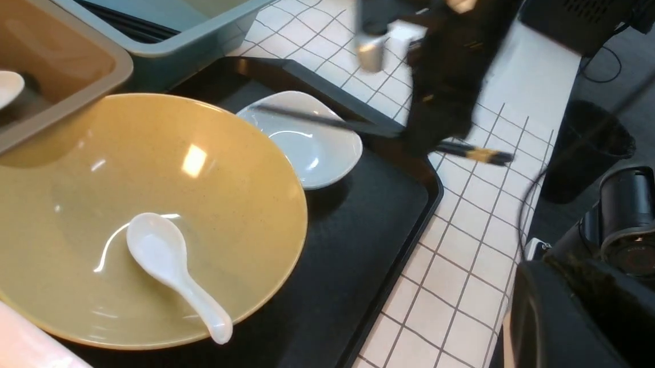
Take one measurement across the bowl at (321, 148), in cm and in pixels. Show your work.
Physical size ≈ 12.3 cm
Edge pixels: (270, 95), (344, 176)
Apparent size = √((344 − 270)² + (176 − 95)²) = 110 px
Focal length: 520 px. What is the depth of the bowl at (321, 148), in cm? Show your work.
Depth = focal length × physical size / apparent size = 520 × 12.3 / 110 = 58.1 cm
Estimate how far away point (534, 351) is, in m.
0.10
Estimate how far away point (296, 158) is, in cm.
56.7
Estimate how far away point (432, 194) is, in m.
0.59
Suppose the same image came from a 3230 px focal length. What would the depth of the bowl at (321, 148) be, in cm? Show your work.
Depth = focal length × physical size / apparent size = 3230 × 12.3 / 110 = 361.2 cm
